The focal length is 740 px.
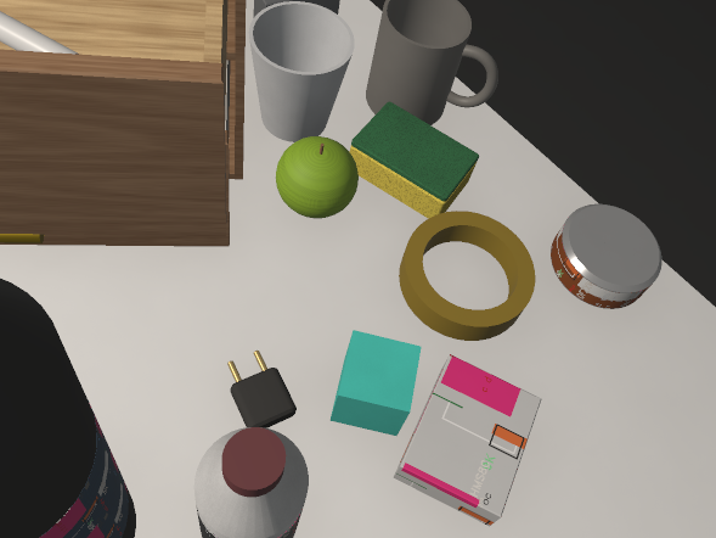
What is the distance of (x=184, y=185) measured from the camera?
1.219 feet

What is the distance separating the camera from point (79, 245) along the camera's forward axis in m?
0.544

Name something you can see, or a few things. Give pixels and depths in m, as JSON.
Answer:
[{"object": "bottle", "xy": [251, 498], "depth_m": 0.364}, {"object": "plug", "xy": [261, 396], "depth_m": 0.499}, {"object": "sponge", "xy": [412, 161], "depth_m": 0.593}]

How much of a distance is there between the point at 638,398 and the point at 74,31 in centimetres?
47.1

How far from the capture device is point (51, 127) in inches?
12.97

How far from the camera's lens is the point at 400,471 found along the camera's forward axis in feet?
1.578

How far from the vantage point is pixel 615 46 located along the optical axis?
1.943 meters

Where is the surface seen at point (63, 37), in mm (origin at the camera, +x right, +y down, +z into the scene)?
(-184, -145, 471)

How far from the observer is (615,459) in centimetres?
52.4

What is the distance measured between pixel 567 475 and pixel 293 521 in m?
0.219

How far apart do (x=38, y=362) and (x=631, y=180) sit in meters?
1.646

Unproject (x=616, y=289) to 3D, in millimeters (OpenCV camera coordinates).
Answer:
(201, 16, 561)

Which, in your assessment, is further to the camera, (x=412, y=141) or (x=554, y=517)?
(x=412, y=141)

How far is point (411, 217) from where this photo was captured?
1.999 feet

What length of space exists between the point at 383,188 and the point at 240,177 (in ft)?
0.385

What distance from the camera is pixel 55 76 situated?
11.97 inches
